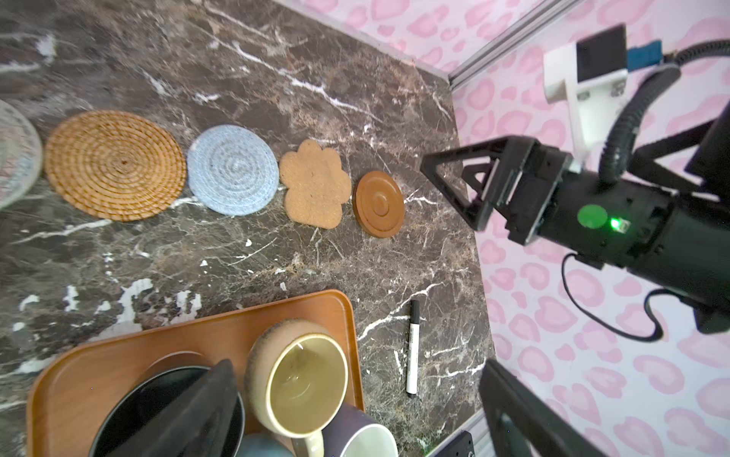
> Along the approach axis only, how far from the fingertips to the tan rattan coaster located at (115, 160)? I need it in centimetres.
About 19.9 centimetres.
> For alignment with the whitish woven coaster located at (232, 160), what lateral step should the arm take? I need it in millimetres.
149 millimetres to the left.
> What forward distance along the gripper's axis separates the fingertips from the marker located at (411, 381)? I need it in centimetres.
About 20.6 centimetres.
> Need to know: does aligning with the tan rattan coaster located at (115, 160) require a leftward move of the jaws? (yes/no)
Yes.
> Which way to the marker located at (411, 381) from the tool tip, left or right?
Right.
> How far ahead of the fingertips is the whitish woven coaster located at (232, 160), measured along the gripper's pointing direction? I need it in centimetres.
About 25.9 centimetres.
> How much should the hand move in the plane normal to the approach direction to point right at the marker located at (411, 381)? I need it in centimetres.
9.6 centimetres to the right, then 30.9 centimetres down.
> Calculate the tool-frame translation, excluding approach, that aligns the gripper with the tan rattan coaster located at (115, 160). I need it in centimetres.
23.7 centimetres to the left, then 2.9 centimetres up.
